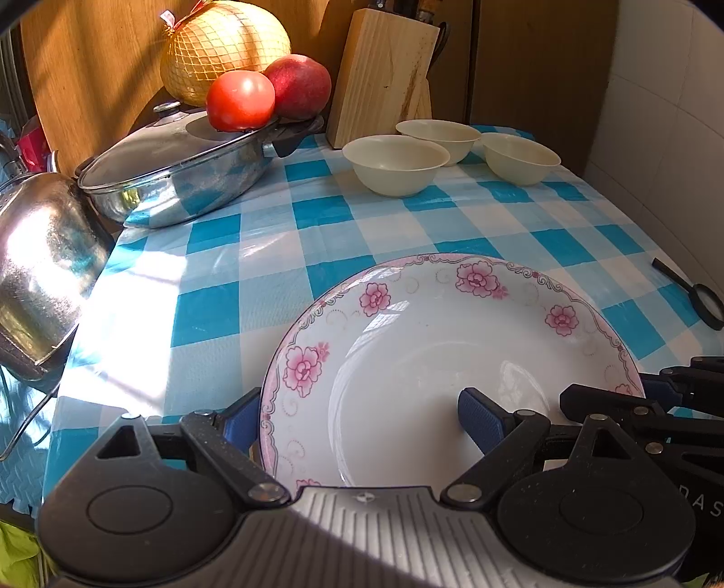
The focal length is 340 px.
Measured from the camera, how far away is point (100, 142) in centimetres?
38.3

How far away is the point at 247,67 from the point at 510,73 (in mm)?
469

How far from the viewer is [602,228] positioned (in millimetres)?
327

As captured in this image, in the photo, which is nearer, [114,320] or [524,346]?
[524,346]

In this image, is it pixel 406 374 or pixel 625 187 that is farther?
pixel 625 187

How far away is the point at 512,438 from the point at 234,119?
1.034 ft

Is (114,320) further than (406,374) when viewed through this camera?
Yes

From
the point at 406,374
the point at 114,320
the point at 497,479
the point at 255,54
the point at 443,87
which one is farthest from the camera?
the point at 443,87

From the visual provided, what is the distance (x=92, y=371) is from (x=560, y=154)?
89.2 centimetres

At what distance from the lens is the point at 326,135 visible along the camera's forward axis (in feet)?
1.579

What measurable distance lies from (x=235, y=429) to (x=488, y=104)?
0.648 meters

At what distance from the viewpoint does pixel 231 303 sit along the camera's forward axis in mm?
243

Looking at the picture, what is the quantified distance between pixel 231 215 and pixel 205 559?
34.7 cm

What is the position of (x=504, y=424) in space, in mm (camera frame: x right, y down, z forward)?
(46, 37, 102)

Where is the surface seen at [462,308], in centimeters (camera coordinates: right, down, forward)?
(5.6, -0.3, 18.9)

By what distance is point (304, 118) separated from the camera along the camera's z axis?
327mm

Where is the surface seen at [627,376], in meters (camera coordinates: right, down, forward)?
(0.134, 0.032, 0.131)

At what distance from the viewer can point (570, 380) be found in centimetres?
15.5

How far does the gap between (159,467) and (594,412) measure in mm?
163

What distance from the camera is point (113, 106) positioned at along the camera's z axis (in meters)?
0.349

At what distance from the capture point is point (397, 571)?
40 millimetres

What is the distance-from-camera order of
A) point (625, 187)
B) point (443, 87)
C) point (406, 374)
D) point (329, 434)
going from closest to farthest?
1. point (329, 434)
2. point (406, 374)
3. point (443, 87)
4. point (625, 187)

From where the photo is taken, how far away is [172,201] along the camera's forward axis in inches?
11.10
